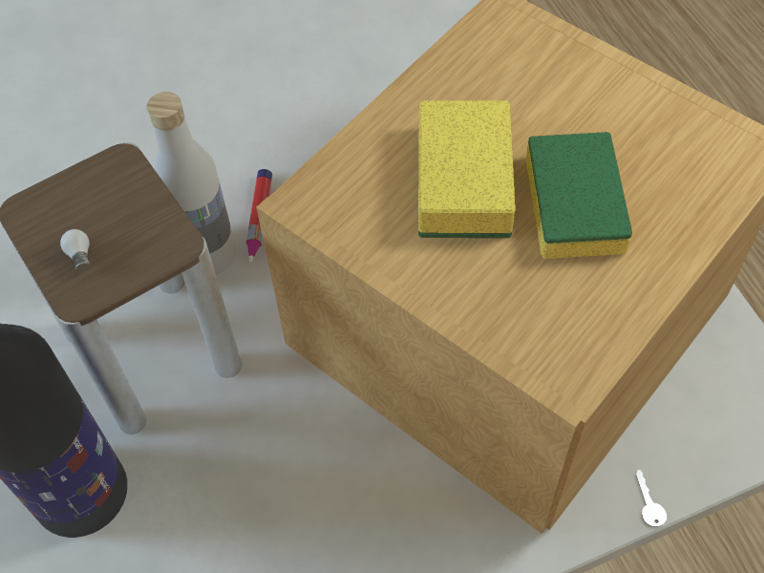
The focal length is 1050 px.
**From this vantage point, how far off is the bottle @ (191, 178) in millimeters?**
964

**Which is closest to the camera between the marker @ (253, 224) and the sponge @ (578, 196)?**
sponge

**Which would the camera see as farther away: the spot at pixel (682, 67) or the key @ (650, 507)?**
spot at pixel (682, 67)

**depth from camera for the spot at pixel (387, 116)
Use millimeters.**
901

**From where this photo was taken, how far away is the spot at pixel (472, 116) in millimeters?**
850

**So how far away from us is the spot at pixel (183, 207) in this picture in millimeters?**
988

